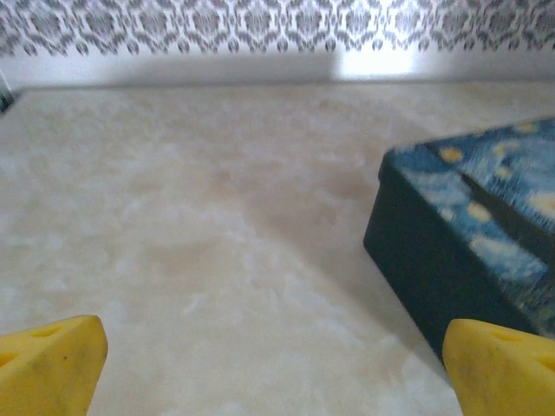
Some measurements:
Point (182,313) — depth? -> It's roughly 205 mm from the lens.
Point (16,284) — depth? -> It's roughly 218 mm from the lens.
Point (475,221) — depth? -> It's roughly 159 mm from the lens.
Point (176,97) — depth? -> It's roughly 404 mm from the lens.
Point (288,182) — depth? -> It's roughly 294 mm from the lens.
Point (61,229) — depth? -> It's roughly 253 mm from the lens.
